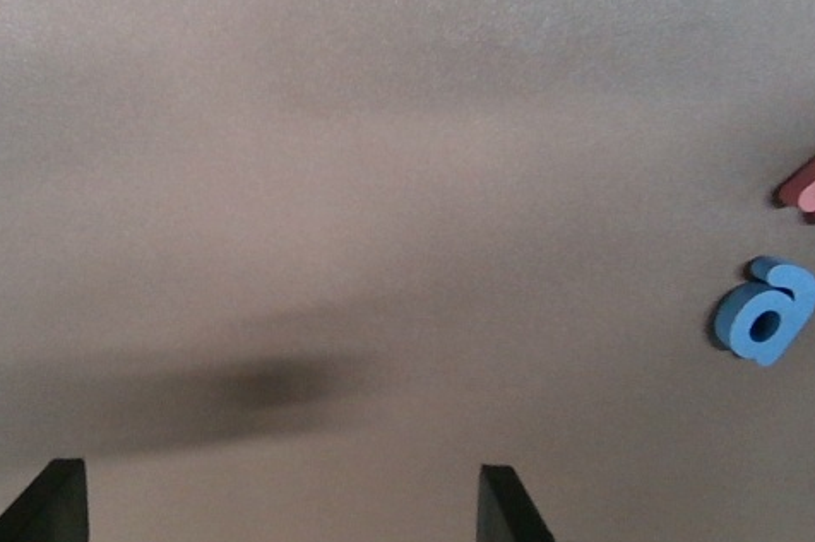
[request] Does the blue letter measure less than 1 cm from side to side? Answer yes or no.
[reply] No
